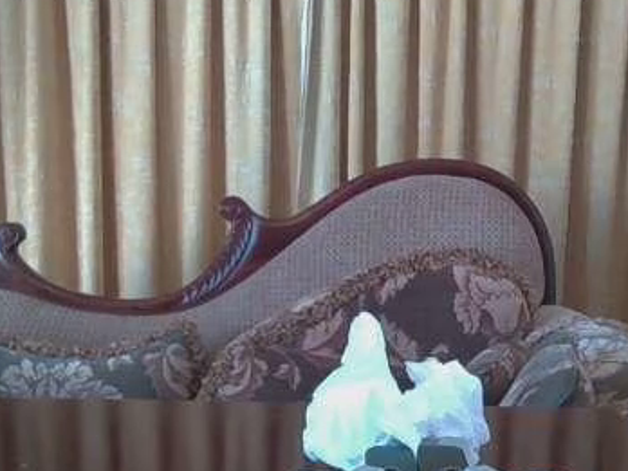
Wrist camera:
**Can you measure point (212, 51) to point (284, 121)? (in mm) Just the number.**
308

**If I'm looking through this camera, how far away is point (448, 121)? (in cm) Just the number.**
230.2

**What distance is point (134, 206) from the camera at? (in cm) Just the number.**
231.7

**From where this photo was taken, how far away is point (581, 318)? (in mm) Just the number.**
1499

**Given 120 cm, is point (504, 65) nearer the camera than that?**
No

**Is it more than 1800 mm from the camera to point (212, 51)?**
Yes

